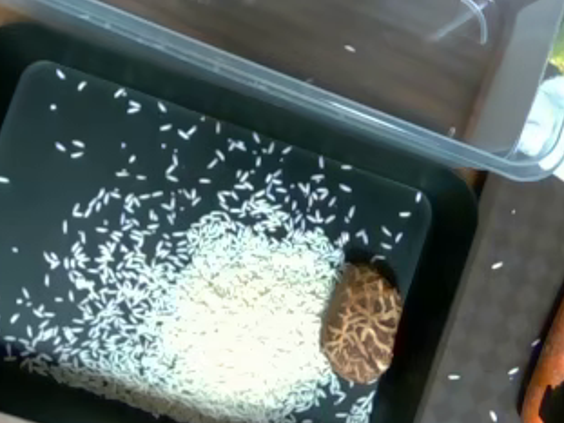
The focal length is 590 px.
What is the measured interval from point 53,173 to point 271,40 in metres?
0.143

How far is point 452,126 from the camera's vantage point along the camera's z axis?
1.148 feet

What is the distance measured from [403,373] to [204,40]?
0.219 meters

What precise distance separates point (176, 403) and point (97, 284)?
3.15 inches

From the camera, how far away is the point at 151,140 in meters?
0.329

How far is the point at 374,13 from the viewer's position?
0.345 meters

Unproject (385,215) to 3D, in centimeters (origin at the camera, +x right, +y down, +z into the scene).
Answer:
(6.0, 0.2, 34.4)

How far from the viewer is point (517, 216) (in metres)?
0.353

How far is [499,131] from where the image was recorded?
30.8 cm

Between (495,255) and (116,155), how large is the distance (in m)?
0.227

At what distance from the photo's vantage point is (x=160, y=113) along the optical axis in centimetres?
33.0

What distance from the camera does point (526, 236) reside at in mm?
354

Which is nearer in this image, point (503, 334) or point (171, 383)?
point (171, 383)

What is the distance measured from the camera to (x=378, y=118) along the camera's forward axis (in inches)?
9.64

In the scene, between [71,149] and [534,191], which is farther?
[534,191]

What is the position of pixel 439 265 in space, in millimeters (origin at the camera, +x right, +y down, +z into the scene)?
(89, 31, 338)

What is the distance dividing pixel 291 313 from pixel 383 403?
7.3 cm

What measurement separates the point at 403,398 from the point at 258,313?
0.093 m

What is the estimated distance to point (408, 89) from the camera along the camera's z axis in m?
0.347

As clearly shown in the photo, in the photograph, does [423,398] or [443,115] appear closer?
[423,398]

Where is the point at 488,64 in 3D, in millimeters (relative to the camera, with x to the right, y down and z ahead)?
(122, -87, 350)
